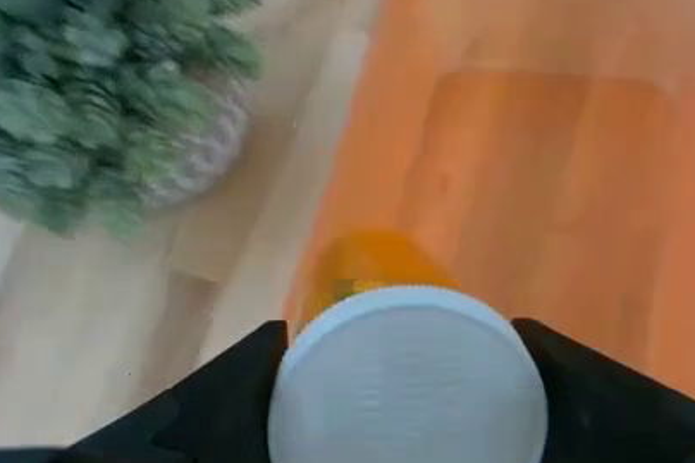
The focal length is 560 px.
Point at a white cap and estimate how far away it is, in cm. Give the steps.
Position in the image: (406, 427)
Opposite edges: (270, 419), (546, 419)
Size in the image = 546 - 270 = 276 px
Physical size ≈ 4.3 cm
Distance = focal length · physical size / size in the image = 560 · 4.3 / 276 = 8.7 cm
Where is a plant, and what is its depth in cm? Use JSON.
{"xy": [47, 40], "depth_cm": 17.6}
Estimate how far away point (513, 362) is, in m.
0.086
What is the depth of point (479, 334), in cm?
8.5
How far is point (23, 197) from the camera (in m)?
0.187
